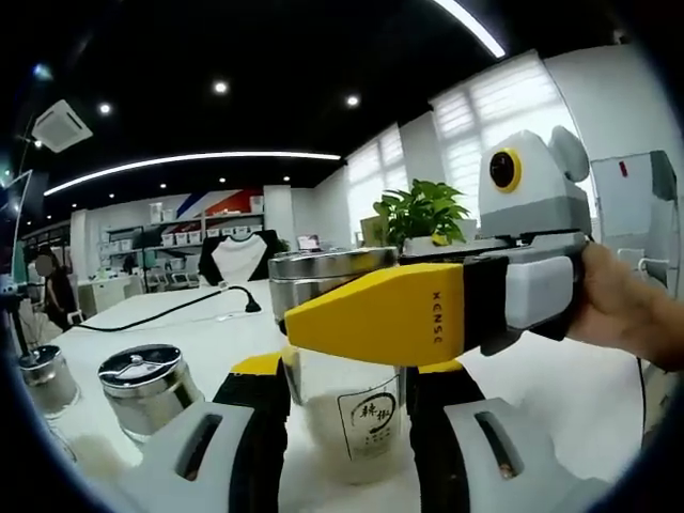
seasoning bottle (x, y): (354,412)
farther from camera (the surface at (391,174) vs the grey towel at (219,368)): no grey towel in this image
